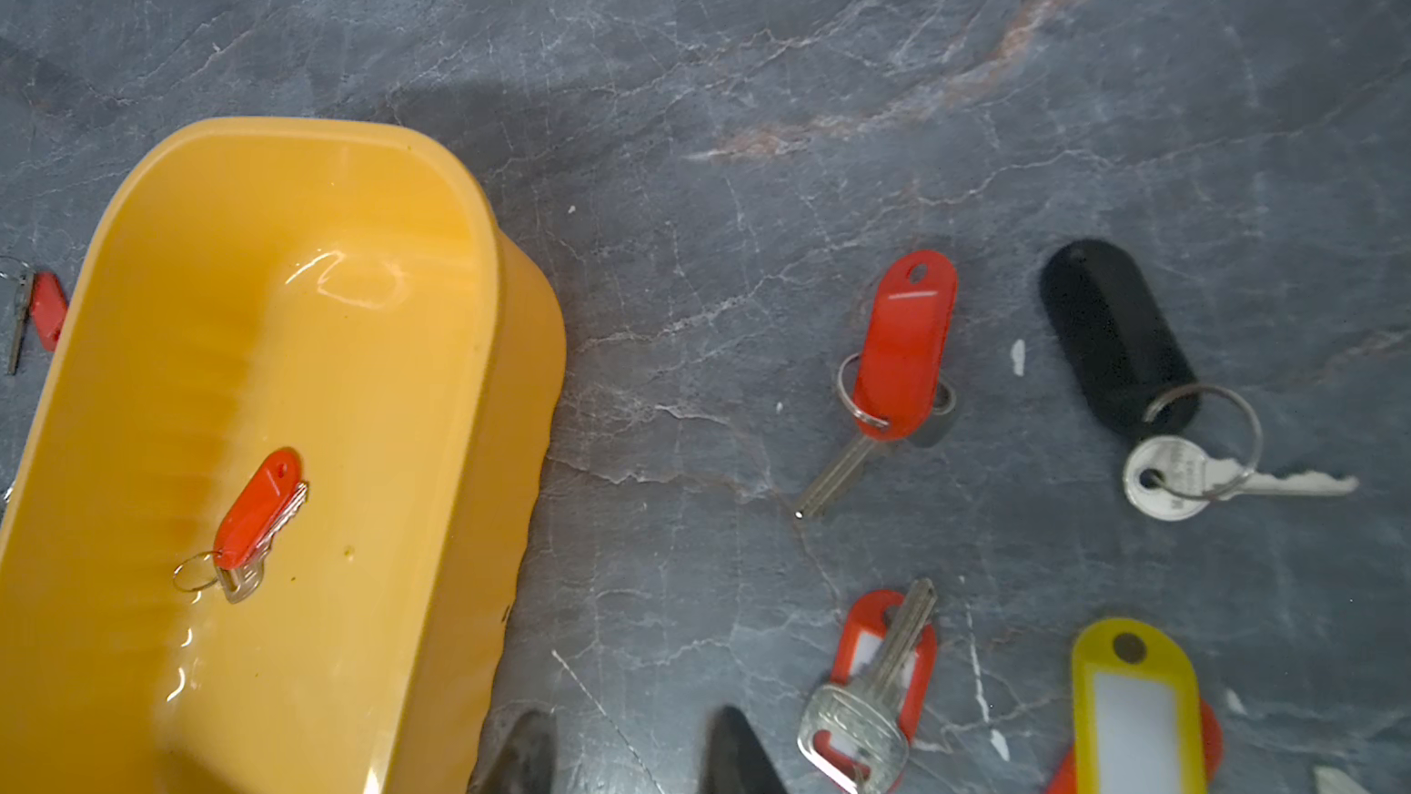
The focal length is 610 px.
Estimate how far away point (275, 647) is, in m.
0.23
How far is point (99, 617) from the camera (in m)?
0.22
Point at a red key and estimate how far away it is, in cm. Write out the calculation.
Location: (50, 295)
Edge pixels: (49, 271), (49, 351)
Size in the image = 351 - 271 = 80 px
Physical size ~ 4.2 cm
Distance = focal length * physical size / size in the image = 610 * 4.2 / 80 = 32.0 cm
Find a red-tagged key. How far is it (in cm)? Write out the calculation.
Location: (917, 288)
Edge pixels: (883, 440), (929, 250)
Size in the image = sqrt((929 - 883)**2 + (440 - 250)**2) = 195 px
Physical size ~ 4.9 cm
Distance = focal length * physical size / size in the image = 610 * 4.9 / 195 = 15.3 cm
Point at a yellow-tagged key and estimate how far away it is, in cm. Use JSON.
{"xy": [1135, 689], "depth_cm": 13.6}
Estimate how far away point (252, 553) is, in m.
0.24
